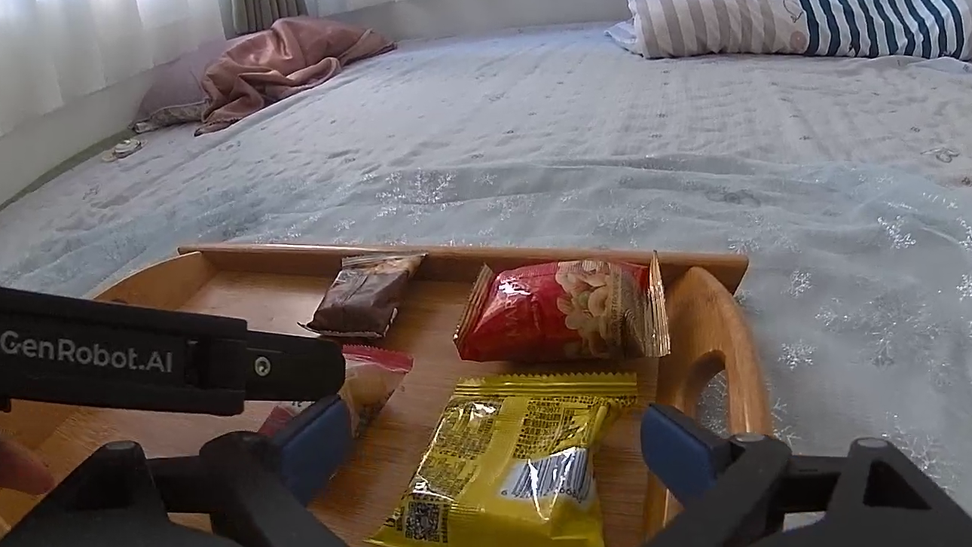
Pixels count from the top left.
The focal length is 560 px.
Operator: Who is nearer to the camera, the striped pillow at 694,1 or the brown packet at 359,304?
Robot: the brown packet
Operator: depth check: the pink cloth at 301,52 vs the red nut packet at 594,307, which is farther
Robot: the pink cloth
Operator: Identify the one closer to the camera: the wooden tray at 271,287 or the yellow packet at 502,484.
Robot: the yellow packet
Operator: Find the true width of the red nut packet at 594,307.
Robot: 4.2 cm
